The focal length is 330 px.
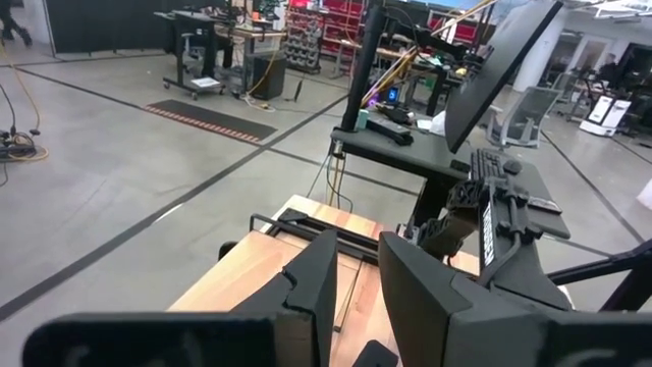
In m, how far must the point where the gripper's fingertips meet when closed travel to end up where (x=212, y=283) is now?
0.405

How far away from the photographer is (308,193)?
252.4 cm

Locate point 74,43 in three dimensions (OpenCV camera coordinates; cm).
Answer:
(-330.2, -186.3, 423.9)

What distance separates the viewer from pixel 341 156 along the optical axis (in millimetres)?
1172

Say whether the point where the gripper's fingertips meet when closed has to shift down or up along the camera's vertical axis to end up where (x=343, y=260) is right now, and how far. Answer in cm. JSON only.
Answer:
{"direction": "down", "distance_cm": 15.1}

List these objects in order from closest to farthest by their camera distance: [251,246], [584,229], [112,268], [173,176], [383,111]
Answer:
[251,246] < [383,111] < [112,268] < [173,176] < [584,229]

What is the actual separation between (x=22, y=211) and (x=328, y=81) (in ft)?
15.690

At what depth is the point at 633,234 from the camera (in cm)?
292.0

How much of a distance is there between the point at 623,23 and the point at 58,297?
6331mm

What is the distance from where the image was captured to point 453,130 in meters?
1.045

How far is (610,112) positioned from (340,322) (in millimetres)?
5997

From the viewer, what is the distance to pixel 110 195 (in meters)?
2.082

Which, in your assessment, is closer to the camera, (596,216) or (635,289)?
(635,289)

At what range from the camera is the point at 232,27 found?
374.6 cm

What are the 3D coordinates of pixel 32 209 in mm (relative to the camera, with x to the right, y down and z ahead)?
(-1686, 129, 1852)

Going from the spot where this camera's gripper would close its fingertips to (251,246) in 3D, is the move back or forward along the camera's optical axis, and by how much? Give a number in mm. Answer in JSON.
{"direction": "forward", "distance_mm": 434}

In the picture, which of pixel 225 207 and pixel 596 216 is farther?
pixel 596 216

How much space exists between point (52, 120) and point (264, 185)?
6.524ft

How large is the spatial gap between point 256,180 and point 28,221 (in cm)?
134.2

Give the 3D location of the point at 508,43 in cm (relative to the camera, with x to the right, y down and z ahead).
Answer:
(51.1, -40.7, 92.9)

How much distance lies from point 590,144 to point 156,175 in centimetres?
605.4

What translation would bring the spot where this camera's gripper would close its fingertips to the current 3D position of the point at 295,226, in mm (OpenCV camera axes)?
(-92, 80, 707)

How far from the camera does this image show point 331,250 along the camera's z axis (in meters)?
0.088

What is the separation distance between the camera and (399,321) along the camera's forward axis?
8.2cm

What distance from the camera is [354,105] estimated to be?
3.665 ft

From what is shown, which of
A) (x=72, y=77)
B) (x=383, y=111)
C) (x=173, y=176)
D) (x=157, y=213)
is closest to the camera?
(x=383, y=111)

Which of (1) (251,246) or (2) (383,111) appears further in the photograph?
(2) (383,111)
